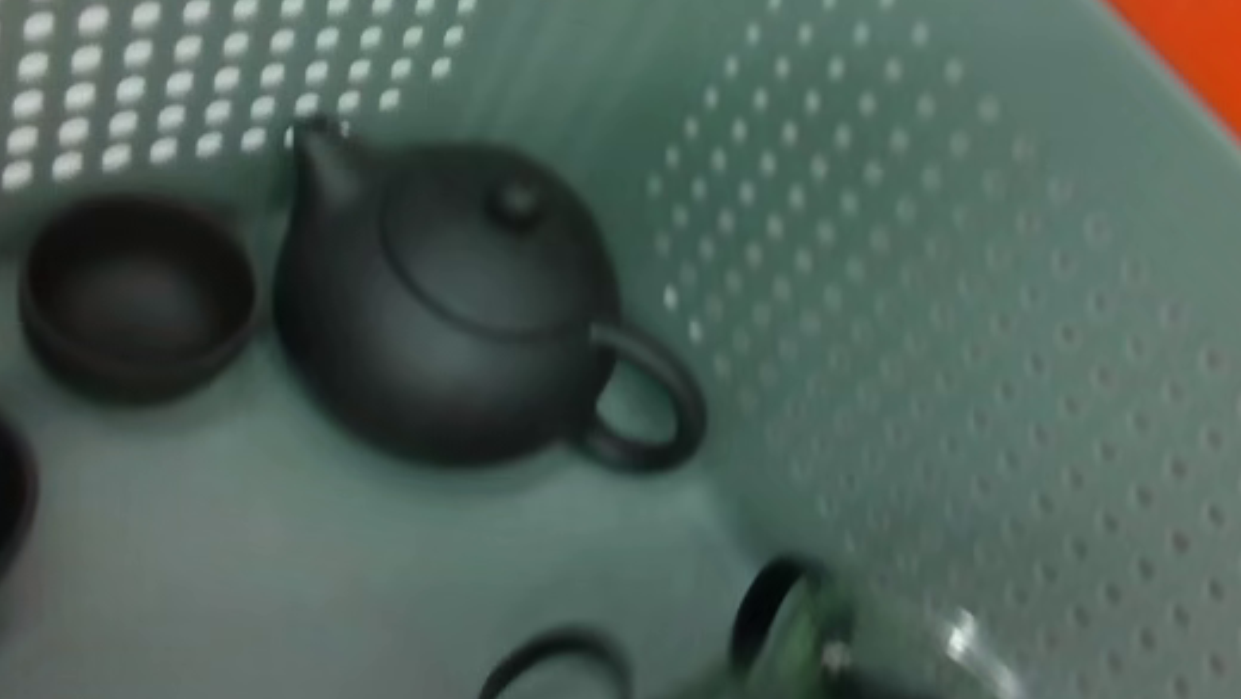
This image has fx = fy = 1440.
Prompt: how wide would u say the small dark bowl located at (139, 299) is
A) 103 mm
B) 48 mm
Response: B) 48 mm

Prompt: Find the distance between the small dark bowl located at (139, 299) and the black teapot located at (447, 292).
A) 106 mm
B) 68 mm
Response: B) 68 mm

